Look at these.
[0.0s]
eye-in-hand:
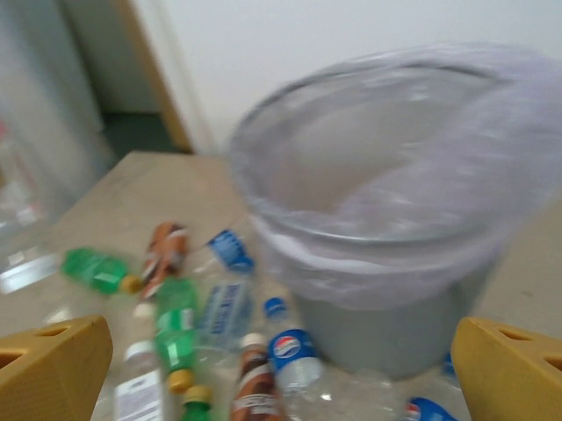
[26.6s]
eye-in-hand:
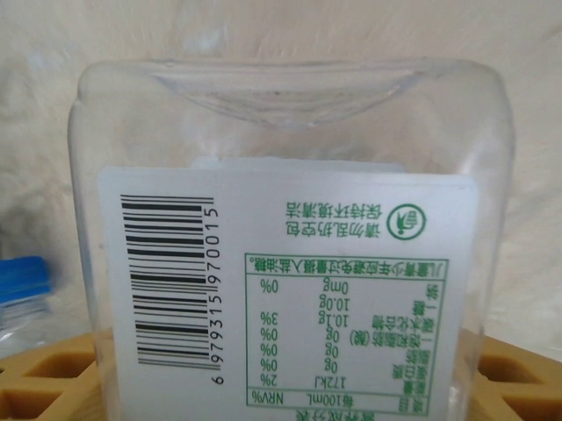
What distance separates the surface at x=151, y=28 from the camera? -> Roughly 14.6 centimetres
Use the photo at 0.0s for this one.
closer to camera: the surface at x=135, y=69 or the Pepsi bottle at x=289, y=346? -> The Pepsi bottle at x=289, y=346
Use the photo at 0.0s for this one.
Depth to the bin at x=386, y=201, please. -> Roughly 20.7 centimetres
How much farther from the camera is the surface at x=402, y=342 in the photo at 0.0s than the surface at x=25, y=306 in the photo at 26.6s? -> 17.2 centimetres
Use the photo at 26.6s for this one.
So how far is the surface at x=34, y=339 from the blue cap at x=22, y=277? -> Roughly 2.8 centimetres
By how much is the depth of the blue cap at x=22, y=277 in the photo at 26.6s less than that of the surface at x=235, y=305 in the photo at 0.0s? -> 31.5 centimetres
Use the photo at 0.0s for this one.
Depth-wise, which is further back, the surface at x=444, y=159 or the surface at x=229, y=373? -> The surface at x=229, y=373
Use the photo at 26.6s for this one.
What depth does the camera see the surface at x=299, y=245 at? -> Roughly 5.0 centimetres
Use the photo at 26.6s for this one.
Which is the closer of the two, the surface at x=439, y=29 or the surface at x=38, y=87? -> The surface at x=439, y=29
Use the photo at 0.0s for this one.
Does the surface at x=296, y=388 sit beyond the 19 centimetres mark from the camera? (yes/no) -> Yes
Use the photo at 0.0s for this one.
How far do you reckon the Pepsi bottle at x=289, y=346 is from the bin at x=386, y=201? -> Roughly 25.5 centimetres
